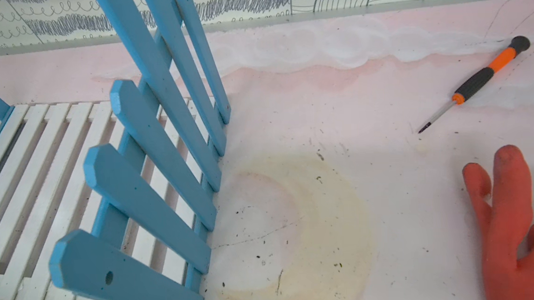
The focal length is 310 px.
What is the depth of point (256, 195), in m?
0.298
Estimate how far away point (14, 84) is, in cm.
45.6
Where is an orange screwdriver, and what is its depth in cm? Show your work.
Pixel: (477, 81)
Edge pixels: (417, 131), (526, 38)
Apparent span = √((526 − 417)² + (131 − 38)²) = 143 px
True span ≈ 13.9 cm
Depth = focal length × true span / apparent span = 310 × 13.9 / 143 = 30.1 cm
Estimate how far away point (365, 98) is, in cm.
32.6
